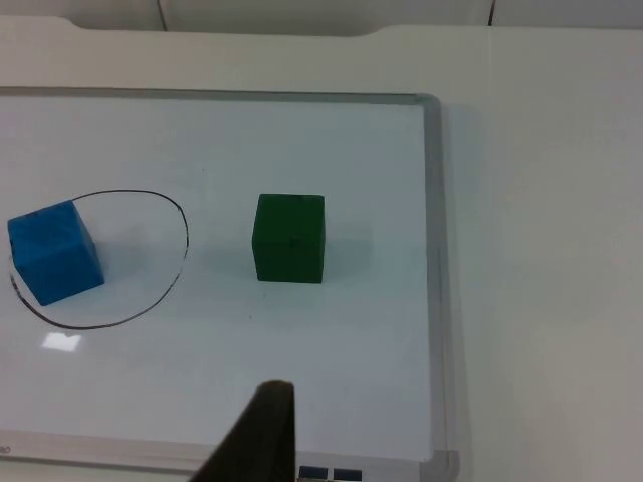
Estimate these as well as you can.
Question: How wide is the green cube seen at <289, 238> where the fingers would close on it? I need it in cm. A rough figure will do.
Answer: Roughly 5 centimeters.

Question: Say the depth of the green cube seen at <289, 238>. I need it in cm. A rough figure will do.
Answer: Roughly 42 centimeters.

